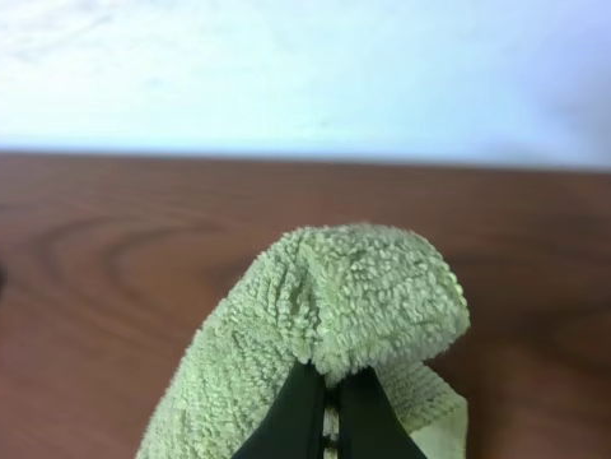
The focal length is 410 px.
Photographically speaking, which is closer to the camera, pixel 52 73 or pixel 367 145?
pixel 367 145

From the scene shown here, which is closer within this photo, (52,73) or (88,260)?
(88,260)

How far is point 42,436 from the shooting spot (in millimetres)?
279

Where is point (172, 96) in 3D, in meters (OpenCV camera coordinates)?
(-0.113, -0.114, 0.358)

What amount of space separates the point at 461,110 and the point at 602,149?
8.8 cm

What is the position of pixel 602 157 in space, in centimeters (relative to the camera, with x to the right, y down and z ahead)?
(18.2, -4.4, 24.0)

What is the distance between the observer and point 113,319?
30.6 cm

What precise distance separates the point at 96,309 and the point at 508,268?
28.8 cm

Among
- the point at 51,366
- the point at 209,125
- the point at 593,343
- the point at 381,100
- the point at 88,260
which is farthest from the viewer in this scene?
the point at 209,125

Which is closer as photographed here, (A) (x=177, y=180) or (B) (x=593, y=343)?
(B) (x=593, y=343)

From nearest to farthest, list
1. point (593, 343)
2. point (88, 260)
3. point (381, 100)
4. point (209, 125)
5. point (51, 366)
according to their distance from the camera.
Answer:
point (593, 343), point (381, 100), point (51, 366), point (88, 260), point (209, 125)

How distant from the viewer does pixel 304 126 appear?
0.334 meters

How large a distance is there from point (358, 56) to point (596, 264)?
0.600ft

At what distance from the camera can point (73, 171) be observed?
0.423 m

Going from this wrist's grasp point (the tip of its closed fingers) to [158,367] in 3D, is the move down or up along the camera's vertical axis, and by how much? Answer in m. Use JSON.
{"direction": "down", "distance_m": 0.055}

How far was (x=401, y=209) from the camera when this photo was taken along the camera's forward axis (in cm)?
26.3

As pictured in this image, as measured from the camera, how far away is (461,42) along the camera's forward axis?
22.9 cm

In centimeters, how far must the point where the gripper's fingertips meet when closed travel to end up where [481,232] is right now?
17.5

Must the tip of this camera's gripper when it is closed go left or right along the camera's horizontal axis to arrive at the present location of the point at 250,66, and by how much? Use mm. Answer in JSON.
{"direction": "left", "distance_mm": 45}

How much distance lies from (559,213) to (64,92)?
0.439m

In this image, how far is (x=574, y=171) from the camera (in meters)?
0.235

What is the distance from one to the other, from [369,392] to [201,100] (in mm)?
326

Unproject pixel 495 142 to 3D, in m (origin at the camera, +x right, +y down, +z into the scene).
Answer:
(0.132, -0.060, 0.277)

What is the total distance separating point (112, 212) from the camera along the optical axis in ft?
1.207

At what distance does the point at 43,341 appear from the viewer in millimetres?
321

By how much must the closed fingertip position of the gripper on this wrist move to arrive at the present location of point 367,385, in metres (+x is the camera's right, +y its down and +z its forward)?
(0.005, -0.007, -0.023)

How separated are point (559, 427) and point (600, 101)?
0.179 metres
